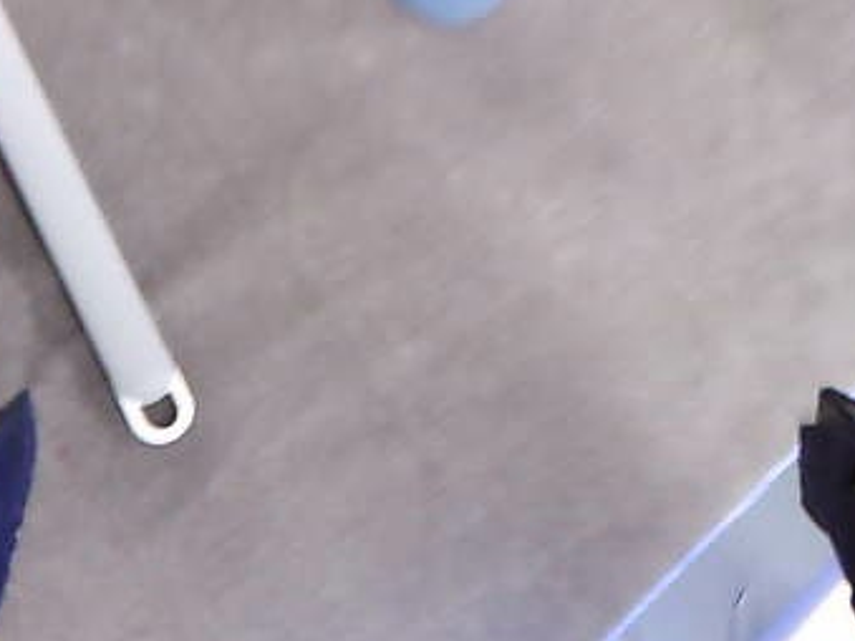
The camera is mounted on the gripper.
**whats the distance gripper tips -> the handle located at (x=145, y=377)**
23.0cm.

